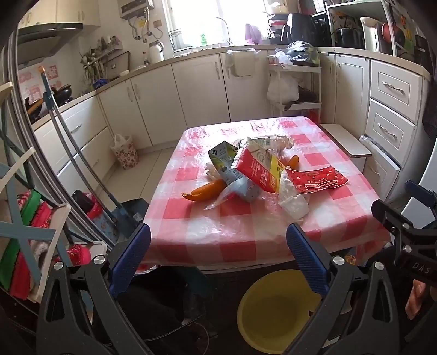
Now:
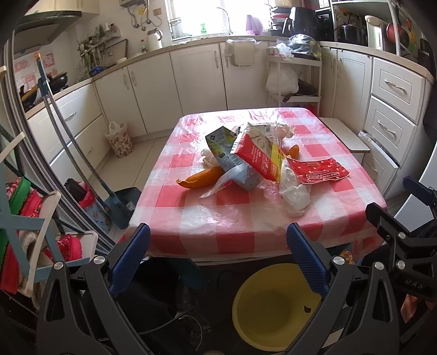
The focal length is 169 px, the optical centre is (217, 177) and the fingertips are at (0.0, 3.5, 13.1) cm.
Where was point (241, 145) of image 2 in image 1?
[241, 160]
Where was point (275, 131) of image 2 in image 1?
[274, 144]
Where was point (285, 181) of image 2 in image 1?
[284, 192]
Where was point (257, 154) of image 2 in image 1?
[257, 168]
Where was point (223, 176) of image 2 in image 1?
[226, 189]
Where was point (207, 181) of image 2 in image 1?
[210, 194]
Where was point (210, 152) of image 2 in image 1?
[213, 166]
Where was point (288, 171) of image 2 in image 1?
[287, 182]
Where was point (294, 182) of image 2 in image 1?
[292, 193]
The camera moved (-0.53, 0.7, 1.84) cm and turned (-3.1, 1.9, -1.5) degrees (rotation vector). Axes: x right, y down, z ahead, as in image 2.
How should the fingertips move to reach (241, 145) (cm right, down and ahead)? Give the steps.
In image 1: (241, 160)
Lens distortion: small
Without the rotation = (241, 160) rotated by (3.1, -1.9, 1.5) degrees = (236, 151)
Disparity in y = 151 - 145 = 6 px, too small to triangulate
Estimated depth ~ 23.4 cm
Right of the camera = (x - centre x) * depth / focal length = (241 - 217) * 23.4 / 169 = 3.3 cm
Down from the camera = (y - centre y) * depth / focal length = (145 - 177) * 23.4 / 169 = -4.4 cm
Offset = (right, down, depth) - fingertips = (3.3, -4.4, 23.4) - (0.0, 3.5, 13.1) = (3.3, -7.9, 10.3) cm
Would closing now pinch that exact spot? no
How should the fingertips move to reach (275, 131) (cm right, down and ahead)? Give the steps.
In image 1: (274, 144)
Lens distortion: small
Without the rotation = (274, 144) rotated by (3.1, -1.9, 1.5) degrees = (269, 136)
Disparity in x = 269 - 275 = -6 px, too small to triangulate
Estimated depth ~ 30.4 cm
Right of the camera ~ 11.1 cm
Down from the camera ~ -8.8 cm
Offset = (right, down, depth) - fingertips = (11.1, -8.8, 30.4) - (0.0, 3.5, 13.1) = (11.1, -12.3, 17.3) cm
Would closing now pinch that exact spot? no
